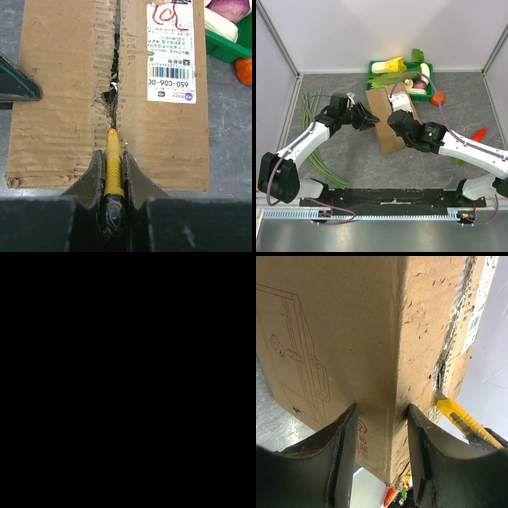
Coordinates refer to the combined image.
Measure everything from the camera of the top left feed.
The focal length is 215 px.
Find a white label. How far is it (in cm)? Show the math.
Pixel: (169, 54)
Edge pixels: (152, 52), (194, 51)
Size in the image = sqrt((194 - 152)**2 + (52 - 51)**2) = 42 px
True size ~ 4.4 cm
Distance from the camera = focal length * true size / size in the image = 215 * 4.4 / 42 = 22.5 cm
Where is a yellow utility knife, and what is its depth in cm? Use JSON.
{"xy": [113, 164], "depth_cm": 12.1}
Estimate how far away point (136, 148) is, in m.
0.20
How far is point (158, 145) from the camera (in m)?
0.20
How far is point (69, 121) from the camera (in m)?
0.20
